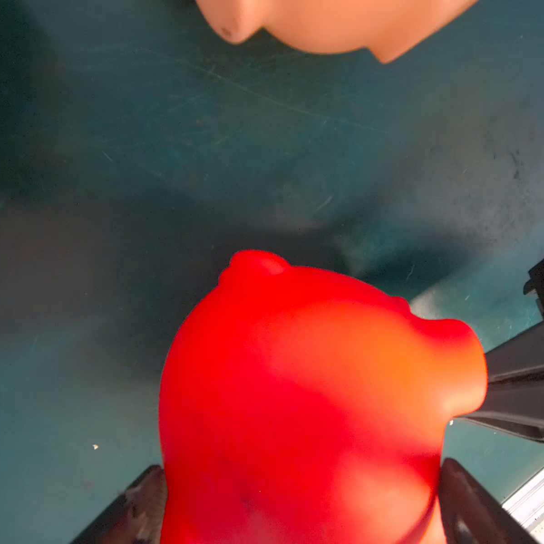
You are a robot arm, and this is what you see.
Prompt: gripper axis vs the peach piggy bank at pixel (315, 25): inside 4.5 cm?
A) Yes
B) No
Response: B) No

Prompt: Is 1 cm more than the distance from the fingertips to the red piggy bank at pixel (315, 388)?
A) No
B) Yes
Response: A) No

Prompt: Estimate how far from the lens the peach piggy bank at pixel (315, 25) is.
A) 8.9 cm
B) 15.7 cm
C) 27.8 cm
Response: A) 8.9 cm

